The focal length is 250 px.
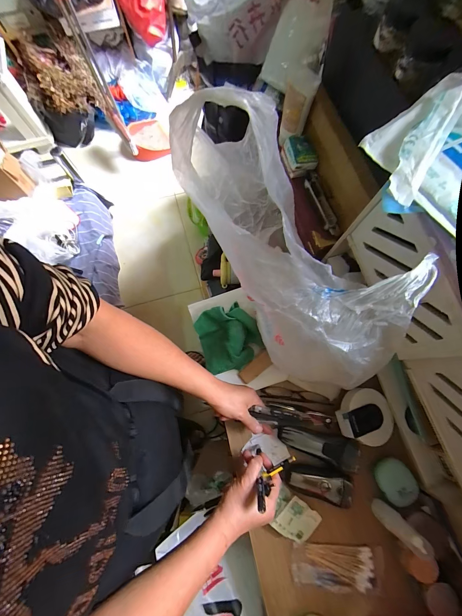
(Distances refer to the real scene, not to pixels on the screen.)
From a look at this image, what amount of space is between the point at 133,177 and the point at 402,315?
5.584 feet

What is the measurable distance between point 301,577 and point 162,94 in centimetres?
218.8

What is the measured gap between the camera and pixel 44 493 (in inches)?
5.99

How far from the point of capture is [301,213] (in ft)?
1.95

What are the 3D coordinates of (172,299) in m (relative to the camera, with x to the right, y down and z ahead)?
(-0.312, -0.046, 1.364)

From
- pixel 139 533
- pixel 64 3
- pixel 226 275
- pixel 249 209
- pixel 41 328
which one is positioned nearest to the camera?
pixel 41 328

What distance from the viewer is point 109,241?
3.850 feet

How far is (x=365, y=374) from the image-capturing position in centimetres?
34.1

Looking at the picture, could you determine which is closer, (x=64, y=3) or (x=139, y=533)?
(x=139, y=533)

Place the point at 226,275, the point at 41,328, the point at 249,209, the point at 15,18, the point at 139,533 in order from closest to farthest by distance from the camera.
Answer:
the point at 41,328
the point at 139,533
the point at 249,209
the point at 226,275
the point at 15,18

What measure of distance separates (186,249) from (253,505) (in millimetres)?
1304

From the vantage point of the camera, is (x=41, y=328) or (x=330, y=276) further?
(x=330, y=276)

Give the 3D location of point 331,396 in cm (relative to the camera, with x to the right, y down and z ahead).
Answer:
(19.6, 17.4, 49.5)

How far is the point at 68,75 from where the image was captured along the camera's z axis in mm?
1322

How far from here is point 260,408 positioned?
1.466 feet

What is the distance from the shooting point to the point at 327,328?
11.66 inches

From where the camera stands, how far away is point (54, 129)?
1.49 metres

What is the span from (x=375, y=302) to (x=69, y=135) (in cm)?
198.8

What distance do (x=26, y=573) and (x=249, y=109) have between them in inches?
13.16

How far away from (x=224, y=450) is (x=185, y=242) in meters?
1.10

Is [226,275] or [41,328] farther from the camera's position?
[226,275]

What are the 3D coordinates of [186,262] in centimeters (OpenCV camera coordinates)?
(-25.1, -25.7, 144.6)

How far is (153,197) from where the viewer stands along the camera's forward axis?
59.27 inches
